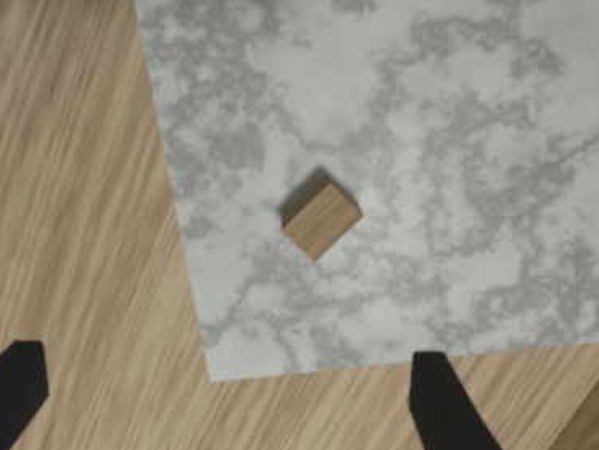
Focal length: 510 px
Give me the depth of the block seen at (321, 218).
36.3 centimeters.
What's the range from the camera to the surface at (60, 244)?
39.8 centimeters.
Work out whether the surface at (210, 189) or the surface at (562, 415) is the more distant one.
The surface at (562, 415).
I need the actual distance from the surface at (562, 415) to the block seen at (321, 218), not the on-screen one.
28.3 centimeters.
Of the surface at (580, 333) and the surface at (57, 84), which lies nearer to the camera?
The surface at (57, 84).
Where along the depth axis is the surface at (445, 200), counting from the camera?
39.4 centimeters.
